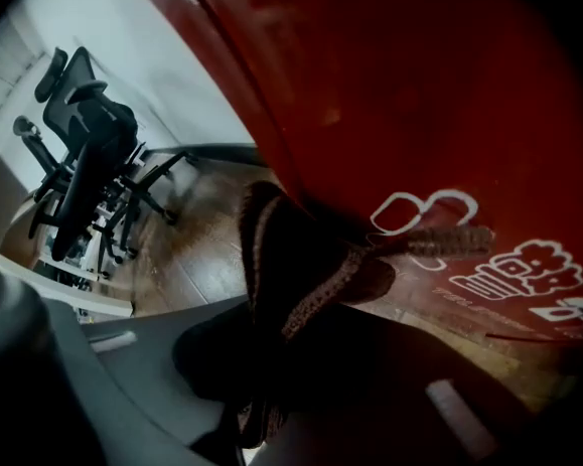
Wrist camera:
Of the dark skirting board at pixel column 213, row 152 and the surface at column 178, row 281, which sits deeper in the scene?
Answer:
The farther one is the dark skirting board at pixel column 213, row 152.
What is the depth value of the surface at column 195, row 200? No need to be exact.
Answer:
I'd say 50 cm.
depth from camera for the surface at column 212, row 251
No need to be exact.
Answer:
The camera is 37 cm from the surface at column 212, row 251.
Is the distance from the camera to the surface at column 197, row 198 smaller than the distance from the camera to the surface at column 212, row 274? Write 1 for yes and 0 for no.
Answer:
0
Could you check if the surface at column 249, row 164 is closer to the camera than 23 cm? Write 1 for yes and 0 for no.
Answer:
0
